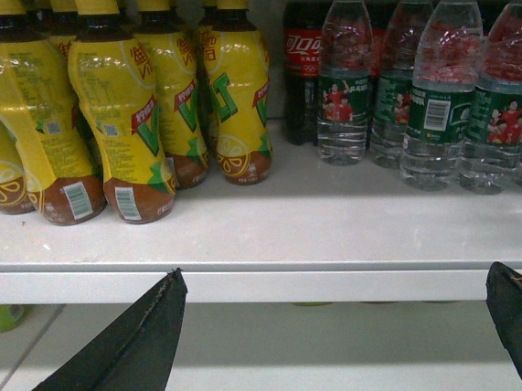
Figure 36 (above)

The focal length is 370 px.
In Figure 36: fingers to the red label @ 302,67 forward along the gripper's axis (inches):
16.8
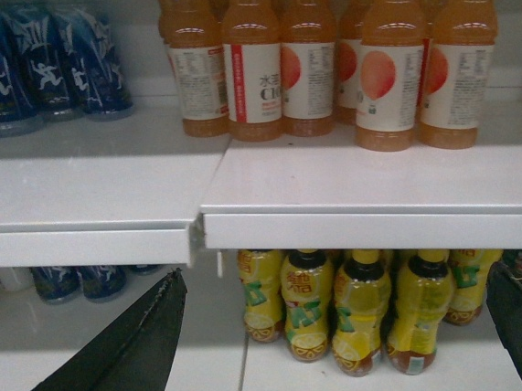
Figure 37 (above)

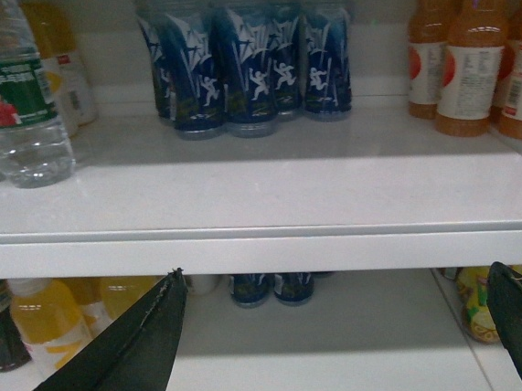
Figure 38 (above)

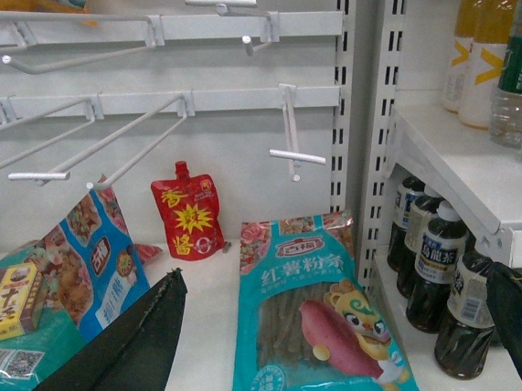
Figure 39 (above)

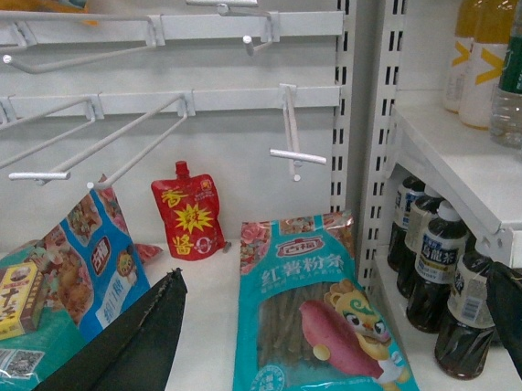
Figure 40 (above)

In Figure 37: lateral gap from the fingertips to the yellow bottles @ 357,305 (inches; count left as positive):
-2.3
